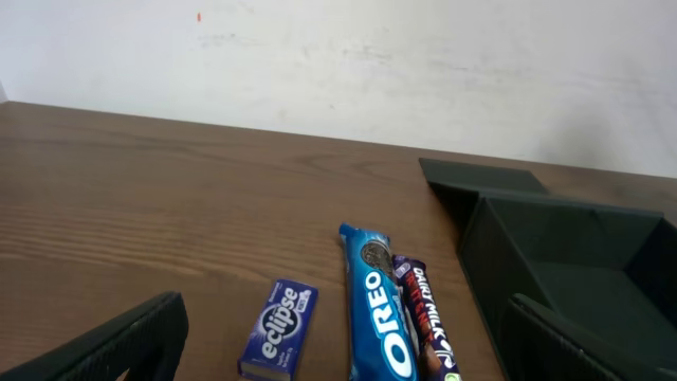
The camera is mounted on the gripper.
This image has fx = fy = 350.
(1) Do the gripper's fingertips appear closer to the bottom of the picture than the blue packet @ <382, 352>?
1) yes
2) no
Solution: 2
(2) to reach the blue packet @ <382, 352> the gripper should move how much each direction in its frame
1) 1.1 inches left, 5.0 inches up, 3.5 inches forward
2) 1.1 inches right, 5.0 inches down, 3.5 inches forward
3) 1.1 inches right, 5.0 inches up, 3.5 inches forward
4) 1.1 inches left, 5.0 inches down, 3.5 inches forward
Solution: 2
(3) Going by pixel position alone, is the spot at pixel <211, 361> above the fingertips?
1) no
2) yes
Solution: 1
